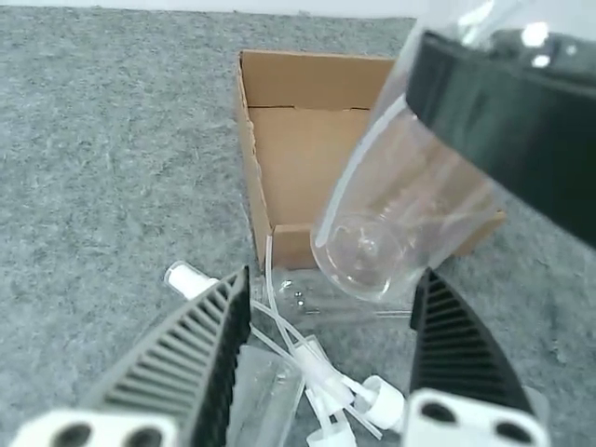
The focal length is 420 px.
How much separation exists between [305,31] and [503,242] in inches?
11.09

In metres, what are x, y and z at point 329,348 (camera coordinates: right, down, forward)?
(0.019, 0.072, 0.247)

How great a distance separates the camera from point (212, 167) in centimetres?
30.9

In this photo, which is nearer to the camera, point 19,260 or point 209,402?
point 209,402

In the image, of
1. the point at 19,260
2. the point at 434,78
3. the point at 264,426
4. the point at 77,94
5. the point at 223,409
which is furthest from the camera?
the point at 77,94

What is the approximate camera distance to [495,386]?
82 millimetres

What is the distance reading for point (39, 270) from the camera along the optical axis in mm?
241

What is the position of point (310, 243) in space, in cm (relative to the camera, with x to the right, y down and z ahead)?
(0.8, 1.1, 24.5)

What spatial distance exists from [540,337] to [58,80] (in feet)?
1.307

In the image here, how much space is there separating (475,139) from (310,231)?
0.558 ft

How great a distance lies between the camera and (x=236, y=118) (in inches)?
13.44

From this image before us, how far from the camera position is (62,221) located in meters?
0.261

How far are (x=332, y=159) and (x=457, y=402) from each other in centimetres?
27.3

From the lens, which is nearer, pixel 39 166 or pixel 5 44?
pixel 39 166

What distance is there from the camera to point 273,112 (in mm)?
349

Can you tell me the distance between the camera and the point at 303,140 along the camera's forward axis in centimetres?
34.0

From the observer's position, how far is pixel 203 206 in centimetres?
28.8

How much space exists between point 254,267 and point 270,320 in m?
0.037

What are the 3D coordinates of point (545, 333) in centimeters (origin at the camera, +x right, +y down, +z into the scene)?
(16.8, 7.3, 28.5)

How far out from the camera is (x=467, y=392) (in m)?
0.082

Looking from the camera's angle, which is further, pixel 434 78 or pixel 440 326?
pixel 440 326

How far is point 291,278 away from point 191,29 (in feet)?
0.890

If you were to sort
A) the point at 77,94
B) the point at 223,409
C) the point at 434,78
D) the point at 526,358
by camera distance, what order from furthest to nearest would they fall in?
the point at 77,94 → the point at 526,358 → the point at 223,409 → the point at 434,78
